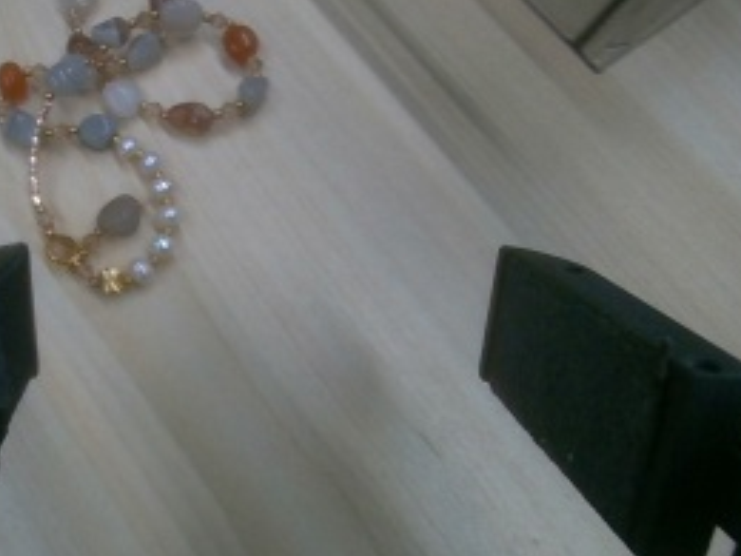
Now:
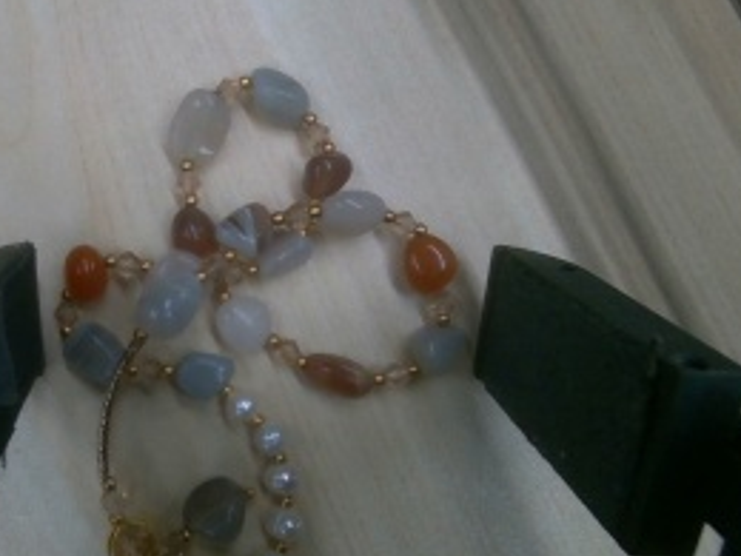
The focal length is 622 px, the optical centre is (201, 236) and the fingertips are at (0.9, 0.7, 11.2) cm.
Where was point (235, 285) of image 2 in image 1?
[114, 74]
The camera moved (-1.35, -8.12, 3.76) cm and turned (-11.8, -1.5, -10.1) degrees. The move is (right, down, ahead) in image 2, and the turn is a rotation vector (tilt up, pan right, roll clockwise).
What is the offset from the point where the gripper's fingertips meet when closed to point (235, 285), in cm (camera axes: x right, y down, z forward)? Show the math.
Match in image 1: (114, 74)
Lens distortion: small
Corrected for the turn = (114, 74) rotated by (11.8, 1.5, 10.1) degrees = (168, -84)
Disparity in y = -84 − 285 = -369 px
Pixels from centre = -84 − 236 = -320 px
Depth = (focal length × move down − pixels from centre × move ahead) / disparity = (622 × (-8.12) − (-320) × 3.76) / (-369) = (-5050.64 − (-1203.2)) / (-369) = -3847.44 / (-369) = 10.4 cm
Right of the camera = (x − centre x) × depth / focal length = (235 − 201) × 10.4 / 622 = 0.6 cm
Down from the camera = (y − centre y) × depth / focal length = (285 − 236) × 10.4 / 622 = 0.8 cm
From the fingertips = (right, down, depth) − fingertips = (0.6, 0.8, 10.4) − (0.9, 0.7, 11.2) = (-0.3, 0.1, -0.8) cm
Would the fingertips close on that exact spot? yes
